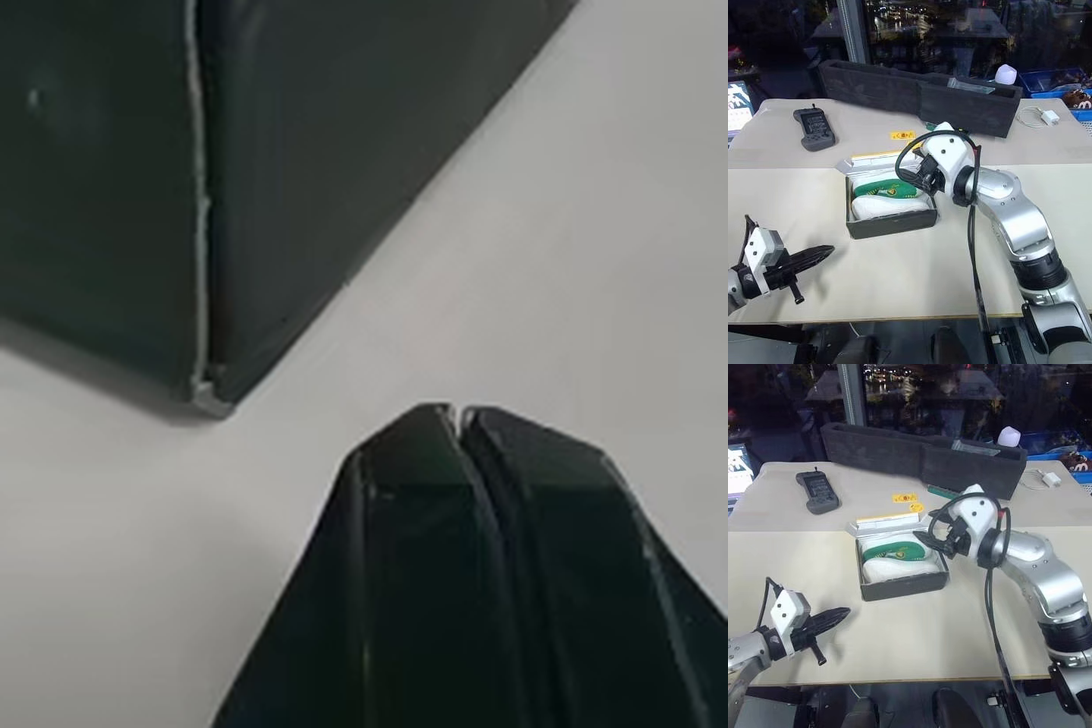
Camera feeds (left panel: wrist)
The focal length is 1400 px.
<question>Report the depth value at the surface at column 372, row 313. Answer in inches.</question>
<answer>6.7 in.</answer>
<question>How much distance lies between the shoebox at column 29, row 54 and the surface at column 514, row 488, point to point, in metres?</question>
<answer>0.075 m.</answer>
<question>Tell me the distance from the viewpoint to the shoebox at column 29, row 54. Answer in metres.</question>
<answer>0.130 m.</answer>
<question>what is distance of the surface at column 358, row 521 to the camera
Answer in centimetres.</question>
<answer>7.6 cm.</answer>
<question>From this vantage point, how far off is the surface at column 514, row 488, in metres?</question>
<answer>0.078 m.</answer>
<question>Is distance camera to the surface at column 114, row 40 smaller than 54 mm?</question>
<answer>No.</answer>
